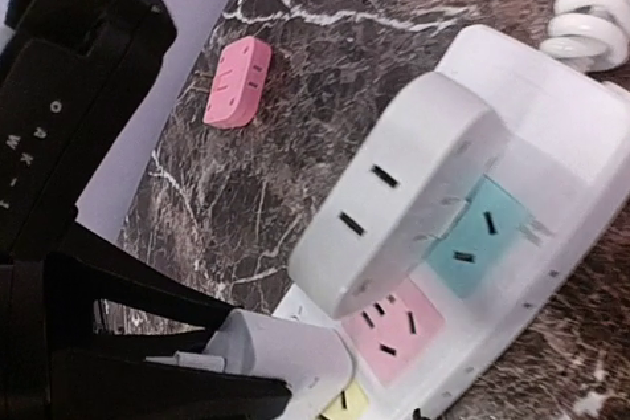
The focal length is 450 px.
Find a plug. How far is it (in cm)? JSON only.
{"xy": [436, 138], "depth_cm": 9.3}
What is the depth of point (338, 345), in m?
0.16
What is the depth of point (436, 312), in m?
0.14
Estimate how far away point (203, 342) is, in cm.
15.5
